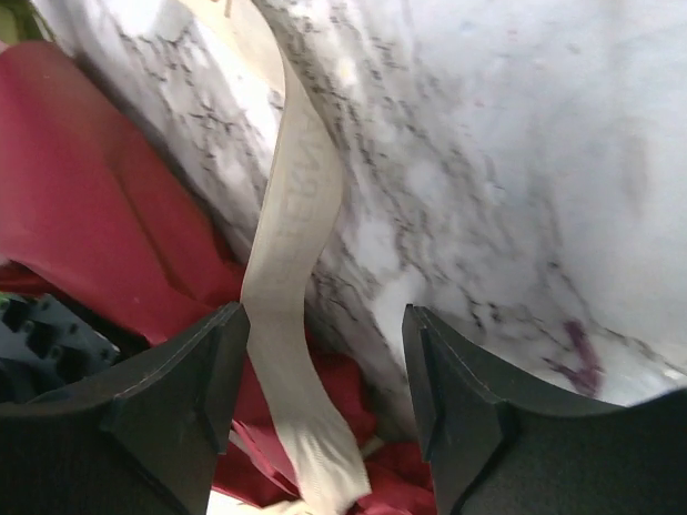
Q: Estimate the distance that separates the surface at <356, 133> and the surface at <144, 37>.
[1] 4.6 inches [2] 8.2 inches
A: [1] 4.6 inches
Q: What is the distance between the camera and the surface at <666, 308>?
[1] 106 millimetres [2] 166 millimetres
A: [1] 106 millimetres
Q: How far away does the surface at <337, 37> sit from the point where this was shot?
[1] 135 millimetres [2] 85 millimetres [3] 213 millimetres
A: [1] 135 millimetres
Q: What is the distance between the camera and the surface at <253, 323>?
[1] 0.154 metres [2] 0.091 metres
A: [1] 0.154 metres
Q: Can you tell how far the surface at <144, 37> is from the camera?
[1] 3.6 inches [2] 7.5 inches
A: [2] 7.5 inches
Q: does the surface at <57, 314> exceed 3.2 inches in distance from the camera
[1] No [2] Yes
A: [2] Yes
